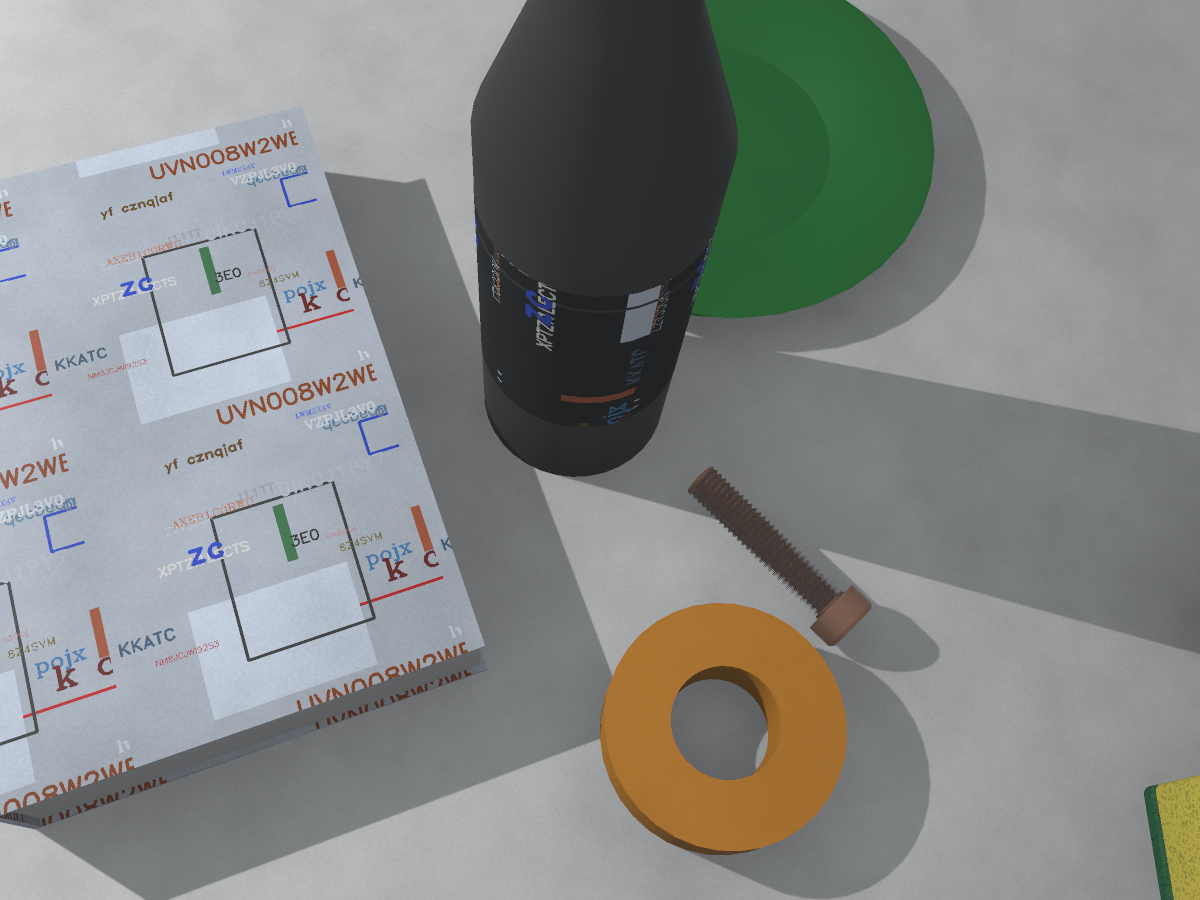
Assess if the spot at (378, 722) is at a larger distance from the camera than the spot at (517, 304). Yep
Depth reading at the bolt @ (781, 558)? Approx. 35.2 centimetres
What is the depth value of the spot at (1077, 211)? Approx. 42.7 centimetres
Let me know the depth of the spot at (441, 574). Approx. 32.3 centimetres
What's the camera depth reading for the spot at (271, 320)? Approx. 35.0 centimetres
Depth reading at the spot at (162, 529)? Approx. 32.2 centimetres
Depth reading at the spot at (152, 836)? Approx. 32.1 centimetres
